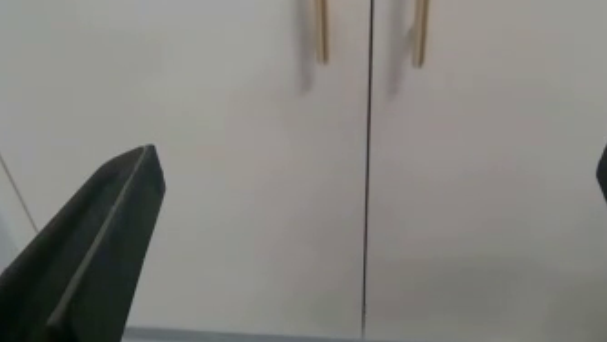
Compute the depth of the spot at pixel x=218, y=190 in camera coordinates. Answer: Approx. 25 in.
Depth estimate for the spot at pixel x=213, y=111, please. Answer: Approx. 22 in.
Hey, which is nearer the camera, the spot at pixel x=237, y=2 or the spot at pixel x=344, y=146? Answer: The spot at pixel x=237, y=2.
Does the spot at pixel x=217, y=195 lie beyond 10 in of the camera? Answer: Yes.
